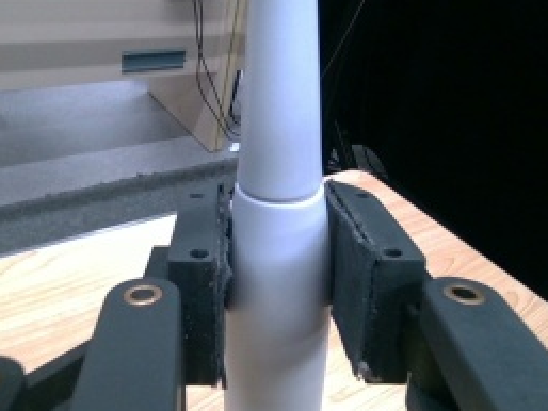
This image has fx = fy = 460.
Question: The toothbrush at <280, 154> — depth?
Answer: 8.7 cm.

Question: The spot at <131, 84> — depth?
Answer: 215.7 cm.

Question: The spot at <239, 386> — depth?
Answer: 10.8 cm.

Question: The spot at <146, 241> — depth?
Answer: 44.3 cm.

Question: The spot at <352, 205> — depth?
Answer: 9.6 cm.

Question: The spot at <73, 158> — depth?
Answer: 157.7 cm.

